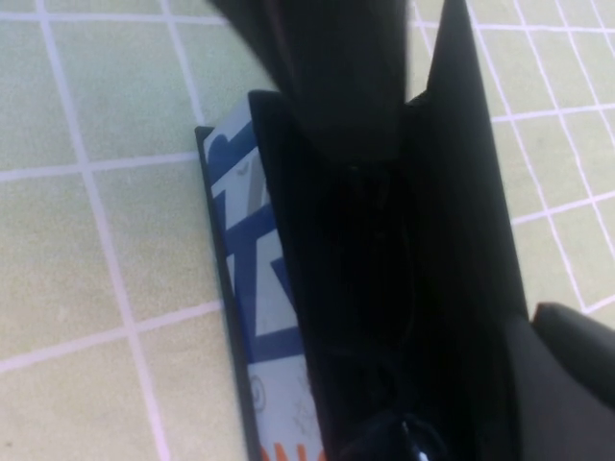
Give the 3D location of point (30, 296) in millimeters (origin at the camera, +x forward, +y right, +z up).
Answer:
(149, -70, -14)

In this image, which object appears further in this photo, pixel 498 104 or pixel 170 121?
pixel 498 104

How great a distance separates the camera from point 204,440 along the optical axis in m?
0.16

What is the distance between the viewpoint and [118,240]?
165 mm

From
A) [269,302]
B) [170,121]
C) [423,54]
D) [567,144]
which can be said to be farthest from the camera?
[567,144]

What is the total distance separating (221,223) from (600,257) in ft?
0.69

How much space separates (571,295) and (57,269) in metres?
0.23

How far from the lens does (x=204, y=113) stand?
0.628 feet

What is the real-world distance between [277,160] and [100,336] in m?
0.07

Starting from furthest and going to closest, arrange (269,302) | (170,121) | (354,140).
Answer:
(170,121) → (269,302) → (354,140)

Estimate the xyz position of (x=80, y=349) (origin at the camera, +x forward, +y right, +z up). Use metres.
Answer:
(0.152, -0.058, -0.027)

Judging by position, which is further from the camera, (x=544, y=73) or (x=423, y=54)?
(x=544, y=73)

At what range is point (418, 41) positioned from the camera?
10.14 inches

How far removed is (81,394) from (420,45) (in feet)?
0.65

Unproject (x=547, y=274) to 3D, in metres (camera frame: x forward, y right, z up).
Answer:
(0.271, 0.111, -0.014)

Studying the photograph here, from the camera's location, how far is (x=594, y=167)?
313mm

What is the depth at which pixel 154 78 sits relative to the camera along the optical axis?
0.613 feet

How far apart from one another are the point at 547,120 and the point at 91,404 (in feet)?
0.82

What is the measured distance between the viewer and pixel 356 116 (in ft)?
0.42

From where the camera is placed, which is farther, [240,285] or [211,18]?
[211,18]

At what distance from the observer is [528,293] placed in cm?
25.9

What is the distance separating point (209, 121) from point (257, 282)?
63 millimetres

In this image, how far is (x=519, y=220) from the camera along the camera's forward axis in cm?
26.6
